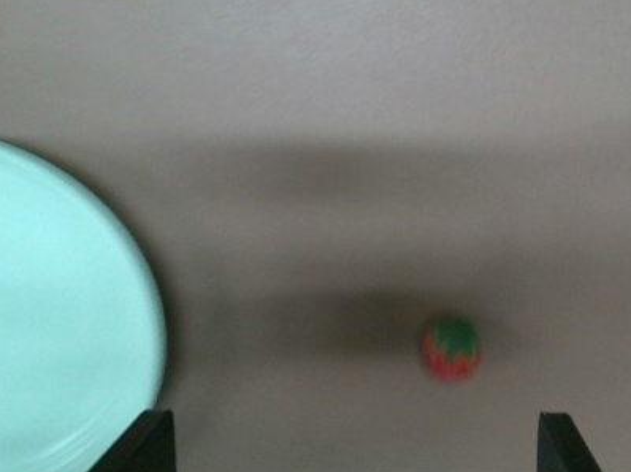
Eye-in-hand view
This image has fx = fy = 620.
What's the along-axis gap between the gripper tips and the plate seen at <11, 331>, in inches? 5.3 inches.
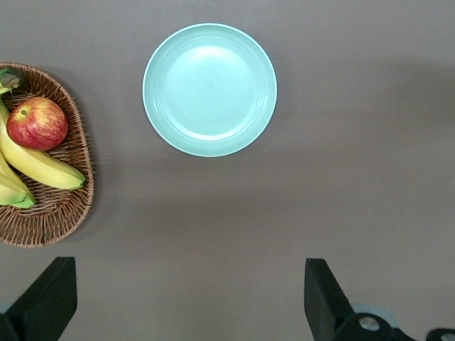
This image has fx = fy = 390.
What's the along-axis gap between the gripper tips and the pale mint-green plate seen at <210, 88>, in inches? 17.1 inches.
